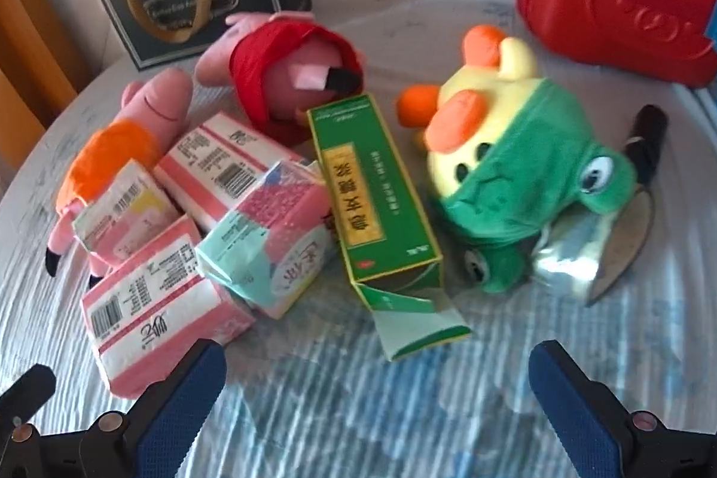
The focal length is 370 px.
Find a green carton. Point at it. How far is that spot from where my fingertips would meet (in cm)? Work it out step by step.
Where the fingertips would meet: at (381, 335), depth ≈ 12.9 cm
Green carton: at (390, 248), depth ≈ 20.4 cm
Forward = object depth - fingertip depth = 20.4 - 12.9 = 7.5 cm
Right of the fingertips ≈ 0.6 cm
Down from the fingertips ≈ -2.8 cm
Distance = √(forward² + right² + down²) = √(7.5² + 0.6² + (-2.8)²) = 8.0 cm
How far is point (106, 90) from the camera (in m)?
0.429
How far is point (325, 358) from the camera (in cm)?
22.3
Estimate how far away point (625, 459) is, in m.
0.052
